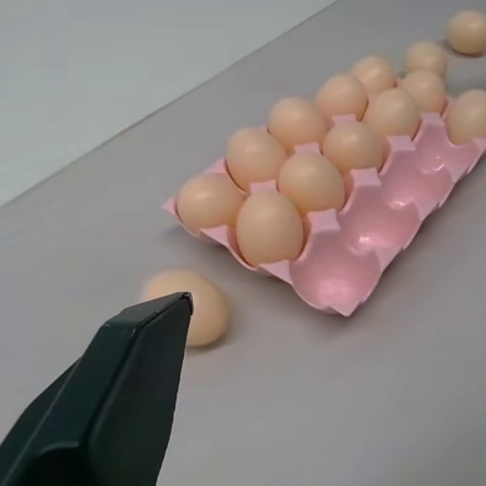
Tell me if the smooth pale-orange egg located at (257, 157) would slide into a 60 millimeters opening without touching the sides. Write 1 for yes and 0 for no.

1

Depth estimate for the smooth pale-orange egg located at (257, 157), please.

0.300 meters.

